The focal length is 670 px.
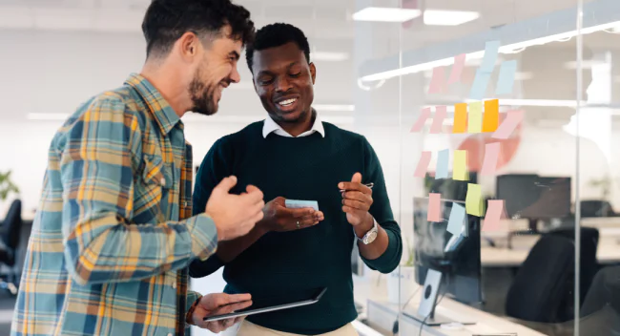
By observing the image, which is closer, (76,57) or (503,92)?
(503,92)

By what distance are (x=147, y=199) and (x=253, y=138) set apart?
2.13ft

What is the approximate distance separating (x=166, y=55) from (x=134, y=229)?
1.18 feet

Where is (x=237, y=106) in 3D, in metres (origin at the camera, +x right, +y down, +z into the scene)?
(-0.65, -0.55, 5.99)

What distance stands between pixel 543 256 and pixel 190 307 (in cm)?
119

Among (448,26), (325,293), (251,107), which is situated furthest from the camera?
(251,107)

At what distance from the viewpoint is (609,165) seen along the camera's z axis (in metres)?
1.93

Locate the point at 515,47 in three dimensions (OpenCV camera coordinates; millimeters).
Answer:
(687, -403, 2230)

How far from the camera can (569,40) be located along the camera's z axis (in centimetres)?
201

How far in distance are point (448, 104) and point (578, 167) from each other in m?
0.77

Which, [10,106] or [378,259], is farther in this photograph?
[10,106]

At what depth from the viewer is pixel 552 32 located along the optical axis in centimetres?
207

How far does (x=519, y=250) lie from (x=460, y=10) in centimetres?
102

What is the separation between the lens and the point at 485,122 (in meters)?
2.38

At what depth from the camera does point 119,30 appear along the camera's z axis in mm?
6281

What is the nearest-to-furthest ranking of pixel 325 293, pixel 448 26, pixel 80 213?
pixel 80 213 < pixel 325 293 < pixel 448 26

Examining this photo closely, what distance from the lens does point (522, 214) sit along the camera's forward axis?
2.20 m

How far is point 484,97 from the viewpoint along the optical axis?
2400 mm

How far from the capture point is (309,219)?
1573mm

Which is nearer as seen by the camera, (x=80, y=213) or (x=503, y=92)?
(x=80, y=213)

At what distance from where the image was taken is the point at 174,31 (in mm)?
1264

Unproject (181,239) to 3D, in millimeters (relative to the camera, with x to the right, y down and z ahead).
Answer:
(-217, 120, 1128)

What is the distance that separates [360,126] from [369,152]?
90.5 inches
